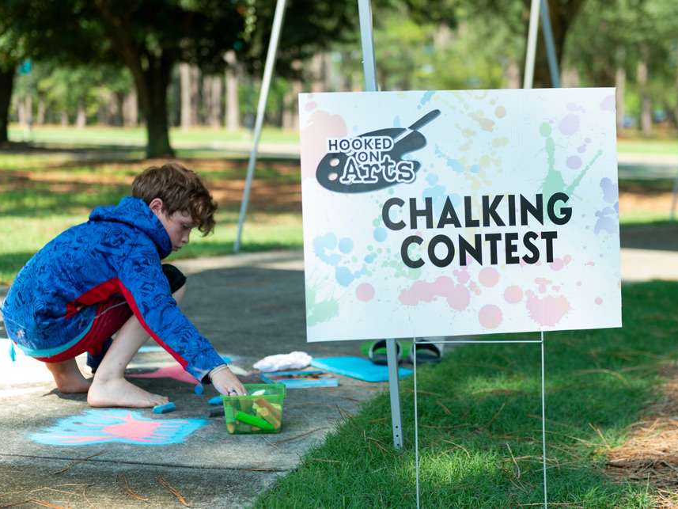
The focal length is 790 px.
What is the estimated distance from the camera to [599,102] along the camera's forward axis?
9.04ft

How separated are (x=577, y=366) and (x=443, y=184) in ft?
7.25

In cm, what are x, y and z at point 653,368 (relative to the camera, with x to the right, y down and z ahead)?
(177, 64, 447)

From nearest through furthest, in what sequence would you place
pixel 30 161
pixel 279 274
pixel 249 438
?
1. pixel 249 438
2. pixel 279 274
3. pixel 30 161

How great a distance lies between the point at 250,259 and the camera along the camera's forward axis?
27.2 feet

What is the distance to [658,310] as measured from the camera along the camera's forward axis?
609 centimetres

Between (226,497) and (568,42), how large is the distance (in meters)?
43.0

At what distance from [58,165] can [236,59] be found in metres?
5.84

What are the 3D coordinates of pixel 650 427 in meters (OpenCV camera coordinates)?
(1.35, 0.75, 3.46)

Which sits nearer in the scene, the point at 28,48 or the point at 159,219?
the point at 159,219

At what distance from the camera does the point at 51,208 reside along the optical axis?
1144cm

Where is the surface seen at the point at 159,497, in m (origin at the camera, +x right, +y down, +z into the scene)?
(-0.57, 0.78, 2.53)

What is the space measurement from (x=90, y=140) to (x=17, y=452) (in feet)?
115

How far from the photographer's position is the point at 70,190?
13.9 meters

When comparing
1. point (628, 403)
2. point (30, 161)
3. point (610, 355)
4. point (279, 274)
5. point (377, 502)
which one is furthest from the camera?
point (30, 161)

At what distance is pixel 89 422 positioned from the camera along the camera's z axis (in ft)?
10.7

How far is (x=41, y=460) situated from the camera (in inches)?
111

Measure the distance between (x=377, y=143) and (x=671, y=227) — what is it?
10606 millimetres

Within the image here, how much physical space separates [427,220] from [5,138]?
27.8 meters

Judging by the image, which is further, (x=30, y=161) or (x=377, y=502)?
(x=30, y=161)

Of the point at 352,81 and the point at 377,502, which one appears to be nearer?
the point at 377,502

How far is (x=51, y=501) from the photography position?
2460 mm

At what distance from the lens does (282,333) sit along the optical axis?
5101mm
